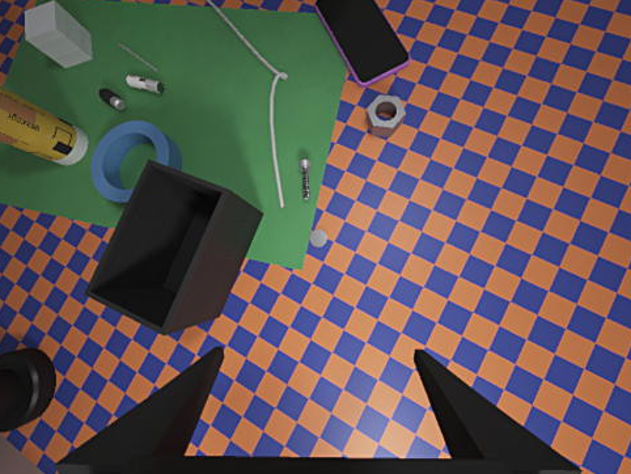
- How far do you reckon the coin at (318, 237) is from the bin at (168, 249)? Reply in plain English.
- 17.8 centimetres
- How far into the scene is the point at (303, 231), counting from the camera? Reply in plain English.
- Roughly 29.1 centimetres.
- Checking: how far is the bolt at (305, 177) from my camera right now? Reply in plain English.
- Around 28.9 centimetres.
